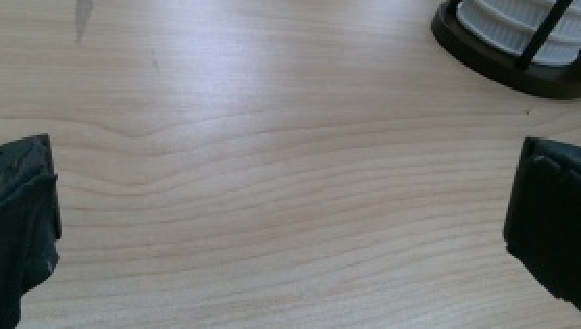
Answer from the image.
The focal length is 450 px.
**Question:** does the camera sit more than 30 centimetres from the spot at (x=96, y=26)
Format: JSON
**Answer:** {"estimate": false}

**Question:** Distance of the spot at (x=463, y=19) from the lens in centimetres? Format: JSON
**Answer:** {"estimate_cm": 30.6}

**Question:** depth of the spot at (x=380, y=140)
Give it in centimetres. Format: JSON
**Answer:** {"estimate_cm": 21.2}

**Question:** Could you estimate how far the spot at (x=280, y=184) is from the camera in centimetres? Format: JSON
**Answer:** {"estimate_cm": 17.4}

